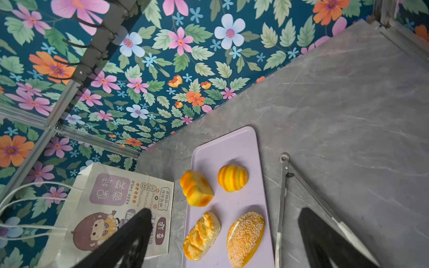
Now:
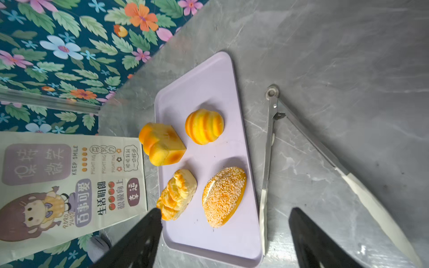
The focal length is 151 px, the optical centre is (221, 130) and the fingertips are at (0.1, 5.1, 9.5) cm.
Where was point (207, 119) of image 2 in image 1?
[235, 171]
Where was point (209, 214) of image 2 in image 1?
[233, 251]
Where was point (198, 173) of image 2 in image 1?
[223, 217]
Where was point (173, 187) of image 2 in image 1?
[202, 226]
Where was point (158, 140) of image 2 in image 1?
[195, 184]
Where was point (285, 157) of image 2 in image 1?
[295, 207]
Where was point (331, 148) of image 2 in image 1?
[329, 203]
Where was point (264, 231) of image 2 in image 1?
out of view
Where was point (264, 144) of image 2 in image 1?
[279, 196]
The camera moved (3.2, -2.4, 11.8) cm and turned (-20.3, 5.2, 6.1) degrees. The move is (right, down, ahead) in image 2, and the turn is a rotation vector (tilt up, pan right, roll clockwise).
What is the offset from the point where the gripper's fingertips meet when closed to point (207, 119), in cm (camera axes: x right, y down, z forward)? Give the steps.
Match in image 1: (235, 171)
Lens distortion: small, but non-square pixels can throw off triangulation
Depth: about 28.8 cm
Right of the camera = (x - centre x) * depth / focal length = (207 - 221) * 28.8 / 151 = -2.7 cm
Down from the camera = (y - centre y) * depth / focal length = (119 - 130) * 28.8 / 151 = -2.1 cm
Offset = (right, down, depth) - fingertips = (-2.7, -2.1, 28.8) - (0.1, 5.1, 9.5) = (-2.8, -7.2, 19.3) cm
Is that point where the fingertips would close? no
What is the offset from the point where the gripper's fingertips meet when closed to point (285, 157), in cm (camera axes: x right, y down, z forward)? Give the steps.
Match in image 1: (295, 207)
Lens distortion: small, but non-square pixels can throw off triangulation
Depth: about 23.9 cm
Right of the camera: about 10.2 cm
Down from the camera: about 3.9 cm
Offset = (right, down, depth) - fingertips = (10.2, 3.9, 23.9) - (0.1, 5.1, 9.5) = (10.1, -1.2, 14.4) cm
Is that point where the fingertips would close? no
